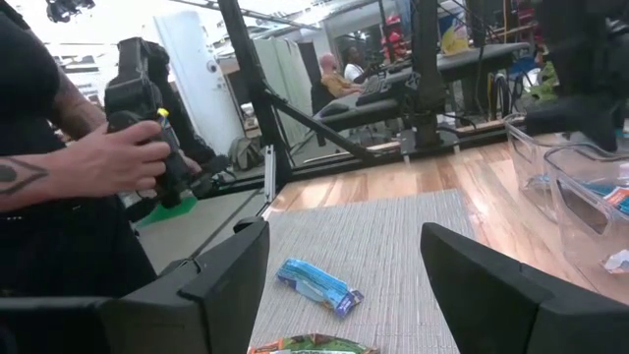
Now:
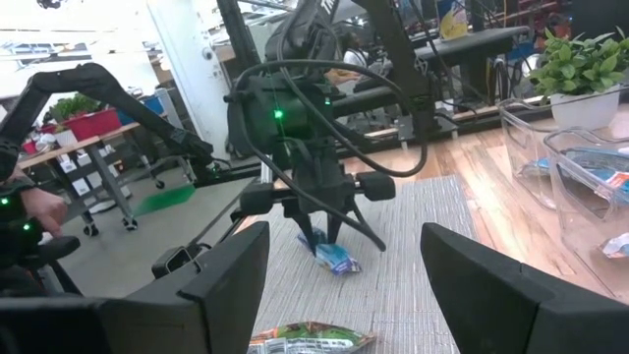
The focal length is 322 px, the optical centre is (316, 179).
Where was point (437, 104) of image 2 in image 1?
[439, 118]
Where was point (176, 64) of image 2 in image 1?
[181, 76]
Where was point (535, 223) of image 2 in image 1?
[536, 238]
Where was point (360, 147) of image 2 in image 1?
[362, 160]
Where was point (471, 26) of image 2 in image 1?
[472, 41]
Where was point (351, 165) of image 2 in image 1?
[353, 179]
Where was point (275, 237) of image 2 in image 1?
[278, 248]
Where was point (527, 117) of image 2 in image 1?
[528, 132]
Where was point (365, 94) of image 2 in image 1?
[367, 108]
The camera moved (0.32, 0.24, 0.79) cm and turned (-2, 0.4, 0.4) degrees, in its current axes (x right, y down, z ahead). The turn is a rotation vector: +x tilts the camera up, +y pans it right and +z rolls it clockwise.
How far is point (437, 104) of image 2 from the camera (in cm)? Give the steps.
Match in image 1: (439, 118)
Lens distortion: small
Corrected for the turn = (439, 118) rotated by (2, -0.4, -0.4) degrees = (437, 106)
Shift in y = 106 - 104 = 2 px, too small to triangulate
Estimated depth ≈ 72.3 cm
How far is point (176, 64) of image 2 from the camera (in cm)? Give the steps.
Match in image 1: (181, 76)
Lens distortion: small
Corrected for the turn = (181, 76) rotated by (2, -0.4, -0.4) degrees = (176, 64)
Shift in x = 176 - 176 = 0 px, too small to triangulate
Estimated depth ≈ 353.1 cm
